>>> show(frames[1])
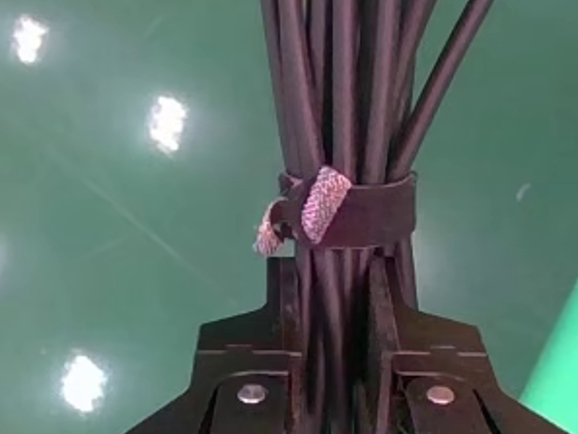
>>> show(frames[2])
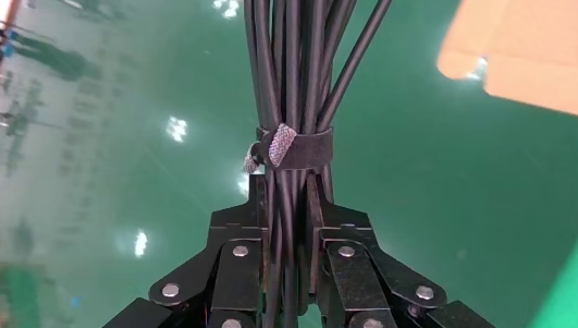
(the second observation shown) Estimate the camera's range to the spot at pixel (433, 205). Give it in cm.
Approximately 58.5 centimetres.
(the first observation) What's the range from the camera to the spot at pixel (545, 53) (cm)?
Approximately 50.5 centimetres.
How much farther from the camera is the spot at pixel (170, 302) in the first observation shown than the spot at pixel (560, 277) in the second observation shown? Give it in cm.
30.0 centimetres.
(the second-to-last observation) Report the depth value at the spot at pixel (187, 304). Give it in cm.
Approximately 75.3 centimetres.
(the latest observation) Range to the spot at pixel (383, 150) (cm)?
Approximately 65.1 centimetres.
